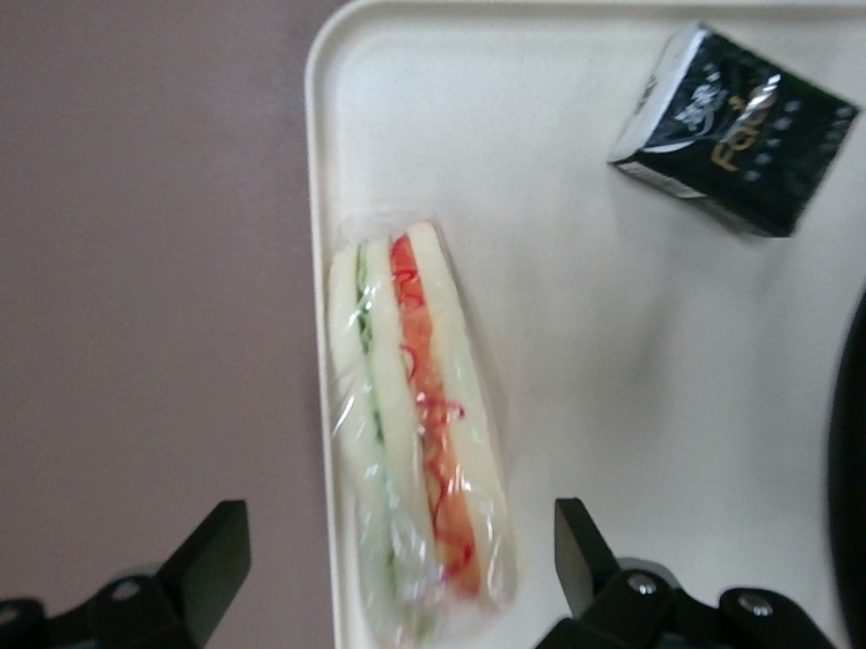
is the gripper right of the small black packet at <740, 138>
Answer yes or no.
No

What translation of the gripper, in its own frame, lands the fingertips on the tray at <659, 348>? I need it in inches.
Right: 4.3 inches; up: 1.3 inches; forward: 3.4 inches

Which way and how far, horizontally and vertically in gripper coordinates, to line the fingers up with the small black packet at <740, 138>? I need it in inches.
Right: 4.7 inches; up: 4.6 inches

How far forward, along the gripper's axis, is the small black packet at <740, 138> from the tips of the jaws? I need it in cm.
4.8 centimetres

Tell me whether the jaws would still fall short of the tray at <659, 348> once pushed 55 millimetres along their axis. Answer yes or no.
Yes

